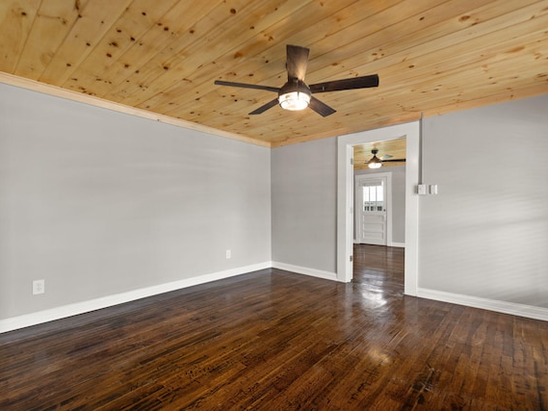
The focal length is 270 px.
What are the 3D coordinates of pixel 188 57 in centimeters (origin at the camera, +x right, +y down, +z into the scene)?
(-70, -122, 219)

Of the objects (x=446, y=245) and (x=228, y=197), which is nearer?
(x=446, y=245)

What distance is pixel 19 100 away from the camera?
2.59 m

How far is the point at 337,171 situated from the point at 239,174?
1.66 m

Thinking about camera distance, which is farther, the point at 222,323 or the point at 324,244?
the point at 324,244

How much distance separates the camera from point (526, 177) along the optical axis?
9.42ft

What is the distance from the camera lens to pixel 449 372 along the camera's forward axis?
1.90 meters

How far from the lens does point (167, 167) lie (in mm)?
3683

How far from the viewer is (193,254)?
13.1ft

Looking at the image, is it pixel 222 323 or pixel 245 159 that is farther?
pixel 245 159

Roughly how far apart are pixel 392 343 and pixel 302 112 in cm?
270

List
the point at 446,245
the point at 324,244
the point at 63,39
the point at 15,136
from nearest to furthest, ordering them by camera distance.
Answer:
the point at 63,39 < the point at 15,136 < the point at 446,245 < the point at 324,244

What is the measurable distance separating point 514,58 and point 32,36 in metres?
3.73

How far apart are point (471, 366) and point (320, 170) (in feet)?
10.4

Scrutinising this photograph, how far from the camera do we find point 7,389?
172 cm

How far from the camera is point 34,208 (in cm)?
265

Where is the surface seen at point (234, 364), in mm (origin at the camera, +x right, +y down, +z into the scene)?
(-298, 1196, 2012)

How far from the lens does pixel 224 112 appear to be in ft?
11.4

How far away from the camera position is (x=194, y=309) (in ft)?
10.1

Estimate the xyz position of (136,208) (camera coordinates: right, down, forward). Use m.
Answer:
(-1.74, 0.04, 3.37)

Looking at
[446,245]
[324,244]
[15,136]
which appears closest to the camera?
[15,136]

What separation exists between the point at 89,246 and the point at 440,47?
152 inches

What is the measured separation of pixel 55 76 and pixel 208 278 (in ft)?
10.0
